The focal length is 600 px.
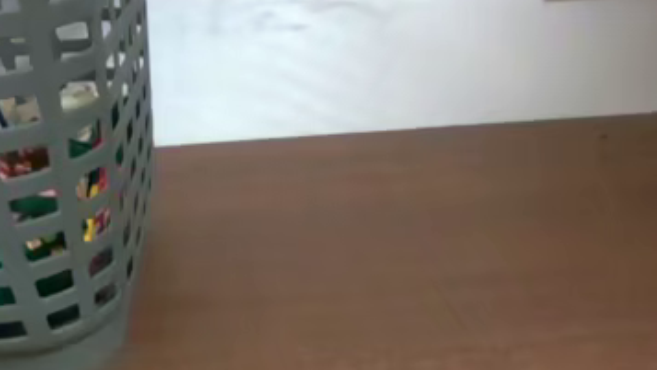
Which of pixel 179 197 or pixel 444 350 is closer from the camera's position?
pixel 444 350

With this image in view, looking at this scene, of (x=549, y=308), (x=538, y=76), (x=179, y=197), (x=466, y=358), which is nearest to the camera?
(x=466, y=358)

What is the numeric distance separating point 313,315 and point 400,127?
31.4 cm

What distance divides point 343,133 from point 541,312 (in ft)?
1.017

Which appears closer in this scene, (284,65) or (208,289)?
(208,289)

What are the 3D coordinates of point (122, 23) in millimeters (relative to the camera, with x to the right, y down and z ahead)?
(-107, -83, 304)

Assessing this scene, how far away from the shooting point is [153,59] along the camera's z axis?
1.860 feet

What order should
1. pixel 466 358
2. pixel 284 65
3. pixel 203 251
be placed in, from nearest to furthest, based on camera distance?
pixel 466 358 < pixel 203 251 < pixel 284 65

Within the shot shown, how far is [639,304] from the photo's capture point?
1.266 feet

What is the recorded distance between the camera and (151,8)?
0.545 meters

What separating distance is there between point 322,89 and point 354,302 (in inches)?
11.10

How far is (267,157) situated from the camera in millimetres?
580

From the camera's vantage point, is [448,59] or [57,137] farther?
[448,59]

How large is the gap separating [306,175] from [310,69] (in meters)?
0.117

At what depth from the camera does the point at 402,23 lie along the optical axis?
0.589m

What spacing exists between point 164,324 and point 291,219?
146mm

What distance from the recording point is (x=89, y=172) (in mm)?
268

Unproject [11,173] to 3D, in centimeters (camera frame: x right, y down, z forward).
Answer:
(-13.5, -0.5, 24.6)

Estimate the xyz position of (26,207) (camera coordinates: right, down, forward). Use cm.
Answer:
(-13.4, 1.0, 25.7)

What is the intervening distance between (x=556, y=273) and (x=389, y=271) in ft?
0.373

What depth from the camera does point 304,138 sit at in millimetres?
620

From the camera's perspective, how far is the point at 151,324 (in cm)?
36.6

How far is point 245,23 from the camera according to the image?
566mm
